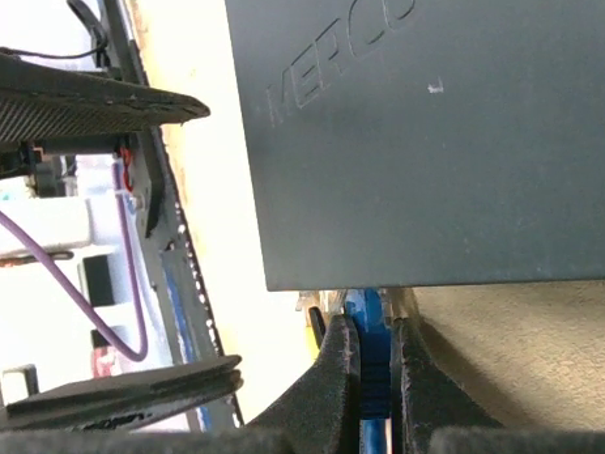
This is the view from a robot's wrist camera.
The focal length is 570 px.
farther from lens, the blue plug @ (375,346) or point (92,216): Point (92,216)
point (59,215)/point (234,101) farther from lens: Point (59,215)
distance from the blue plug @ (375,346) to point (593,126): 6.9 centimetres
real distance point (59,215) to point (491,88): 85.7 centimetres
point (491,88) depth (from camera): 8.0 centimetres
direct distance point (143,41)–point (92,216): 48.2 centimetres
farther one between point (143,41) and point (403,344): Point (143,41)
